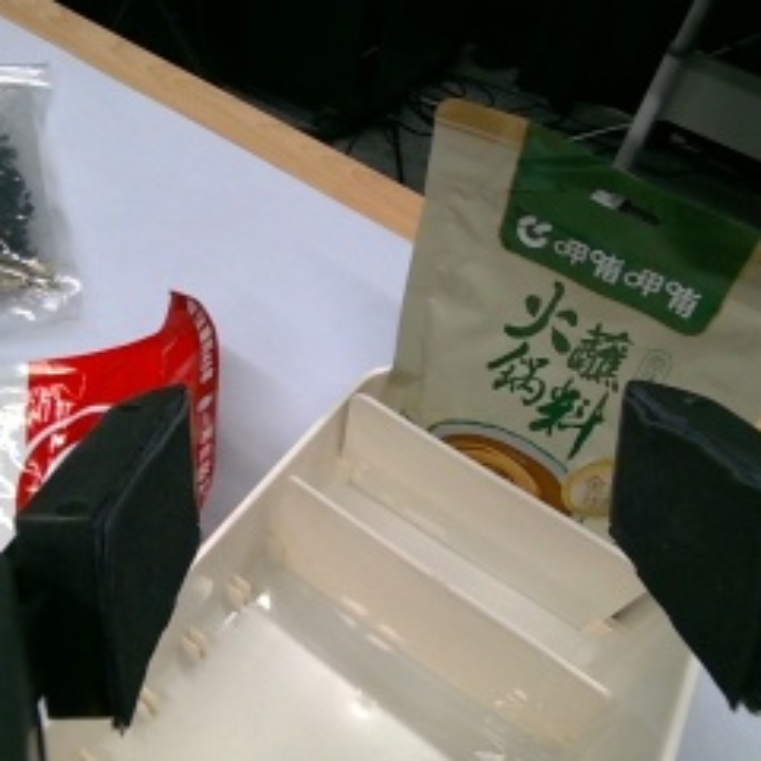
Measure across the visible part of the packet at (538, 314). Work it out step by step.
True size ≈ 12.6 cm
Edge pixels: (413, 257), (756, 414)
Apparent size = √((756 − 413)² + (414 − 257)²) = 377 px
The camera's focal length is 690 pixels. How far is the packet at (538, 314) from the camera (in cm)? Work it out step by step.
Distance = focal length × true size ÷ apparent size = 690 × 12.6 ÷ 377 = 23.1 cm
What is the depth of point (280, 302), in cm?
38.9
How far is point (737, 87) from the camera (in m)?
1.406
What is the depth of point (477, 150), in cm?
22.3
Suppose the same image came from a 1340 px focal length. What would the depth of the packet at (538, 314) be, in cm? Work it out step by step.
Distance = focal length × true size ÷ apparent size = 1340 × 12.6 ÷ 377 = 44.8 cm
